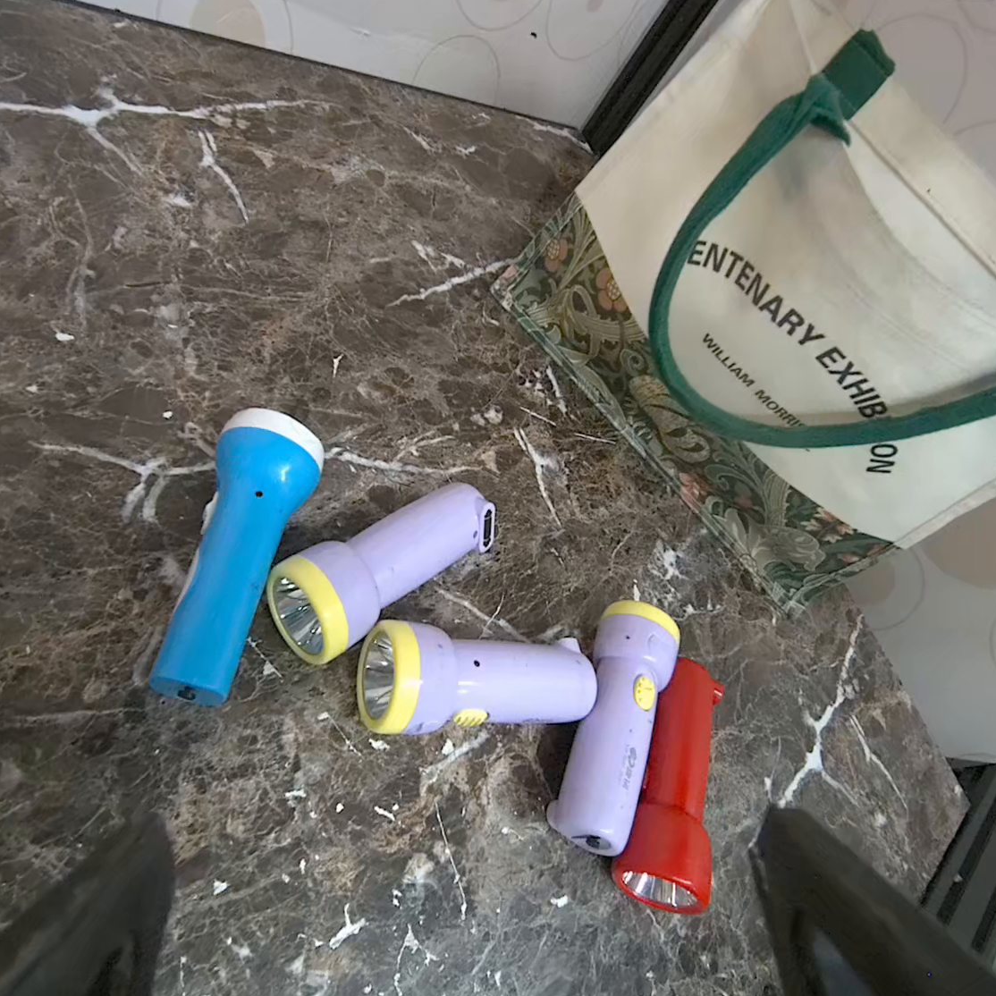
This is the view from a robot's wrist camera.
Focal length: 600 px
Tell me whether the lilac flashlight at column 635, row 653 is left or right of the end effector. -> right
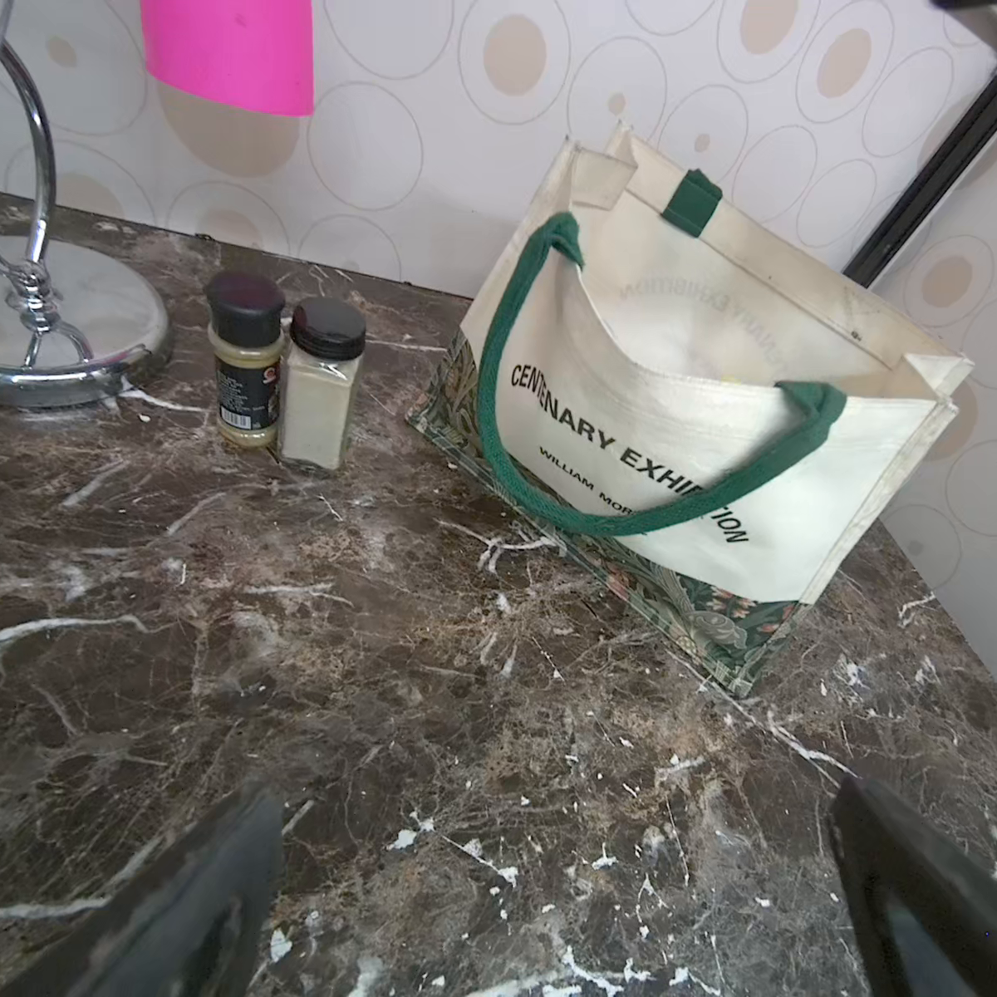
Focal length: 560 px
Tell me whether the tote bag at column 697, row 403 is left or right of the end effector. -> right
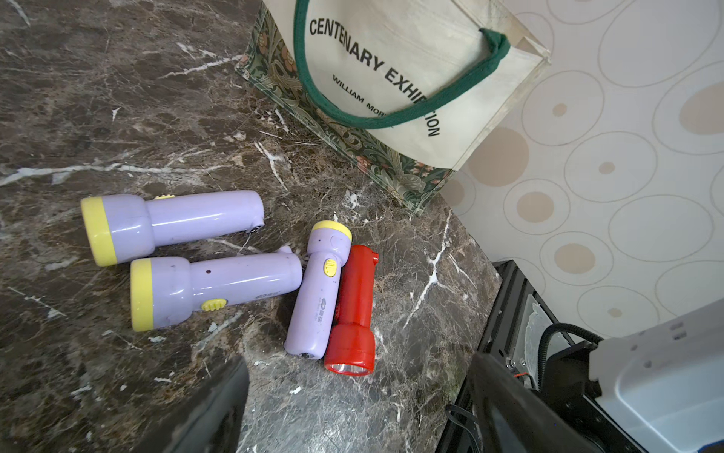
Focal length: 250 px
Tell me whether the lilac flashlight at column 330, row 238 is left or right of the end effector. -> left
